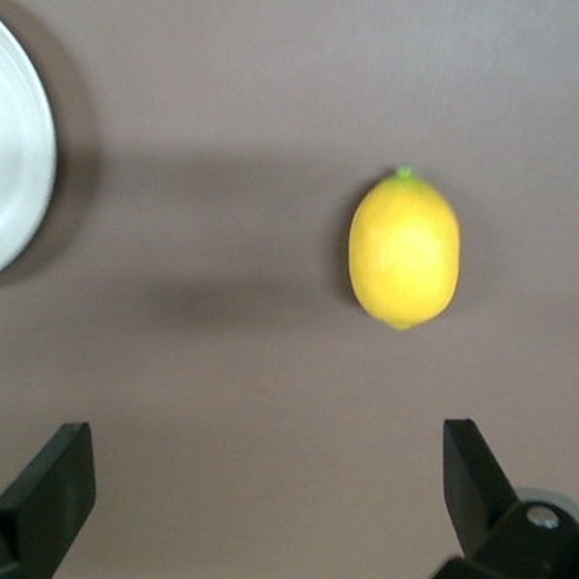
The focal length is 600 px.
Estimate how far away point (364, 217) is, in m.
0.32
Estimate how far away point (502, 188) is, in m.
0.37
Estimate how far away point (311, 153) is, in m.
0.37
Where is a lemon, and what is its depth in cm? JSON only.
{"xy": [405, 225], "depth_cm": 31.1}
